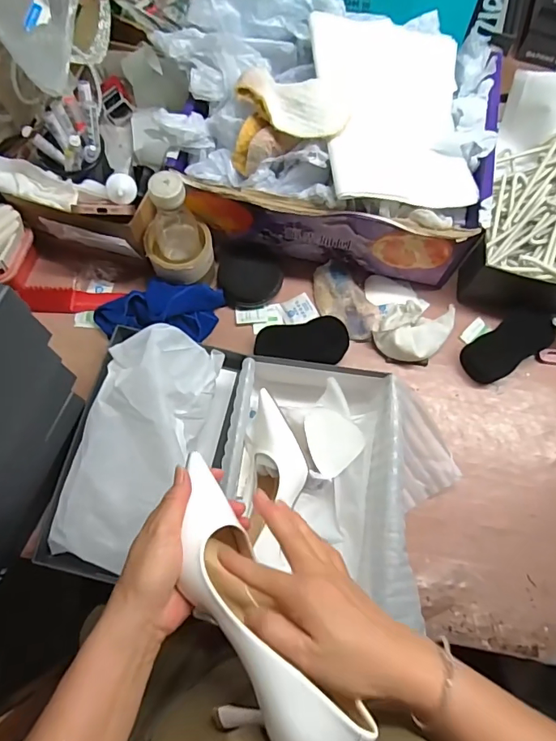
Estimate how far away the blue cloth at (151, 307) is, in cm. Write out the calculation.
Edge pixels: (94, 311), (218, 319)
Physical span ~ 17.4 cm
Apparent span = sqrt((218 - 94)**2 + (319 - 311)**2) = 124 px
Focal length ~ 470 px
Depth = focal length * physical span / apparent span = 470 * 17.4 / 124 = 66.0 cm
